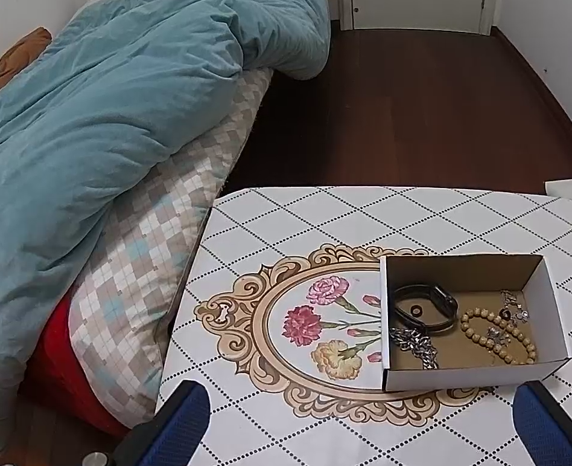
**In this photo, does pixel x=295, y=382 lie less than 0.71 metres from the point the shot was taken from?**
yes

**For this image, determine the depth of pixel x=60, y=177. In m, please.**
Roughly 0.412 metres.

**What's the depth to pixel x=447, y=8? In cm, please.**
179.6 centimetres.

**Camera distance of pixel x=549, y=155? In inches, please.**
Depth: 44.2 inches.

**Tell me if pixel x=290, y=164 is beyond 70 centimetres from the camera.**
yes

